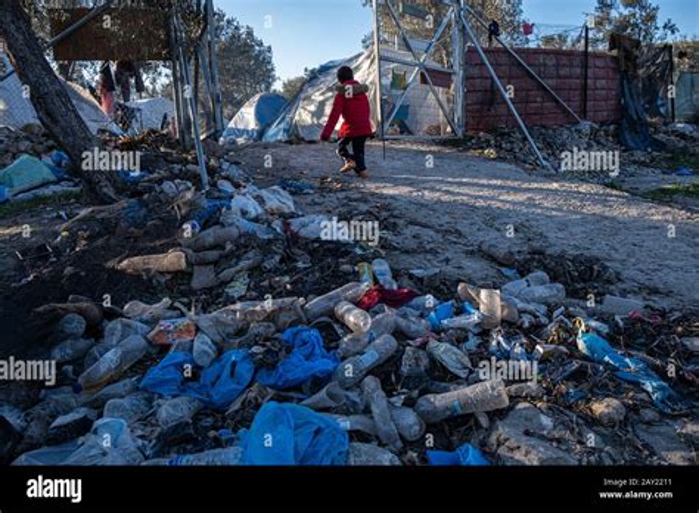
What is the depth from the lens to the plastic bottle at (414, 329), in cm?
384.6
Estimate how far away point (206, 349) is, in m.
3.609
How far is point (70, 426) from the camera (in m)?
2.998
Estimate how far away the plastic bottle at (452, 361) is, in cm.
352.1
